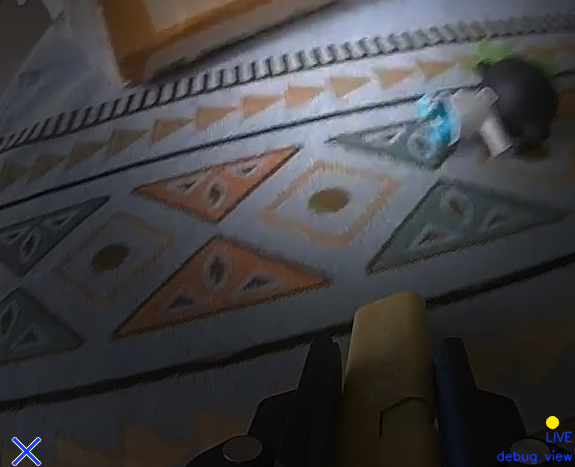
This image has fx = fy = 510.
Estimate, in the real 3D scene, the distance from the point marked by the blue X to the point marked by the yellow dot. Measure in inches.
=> 6.9 inches
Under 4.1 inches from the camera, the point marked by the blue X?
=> no
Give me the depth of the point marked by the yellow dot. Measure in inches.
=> 5.1 inches
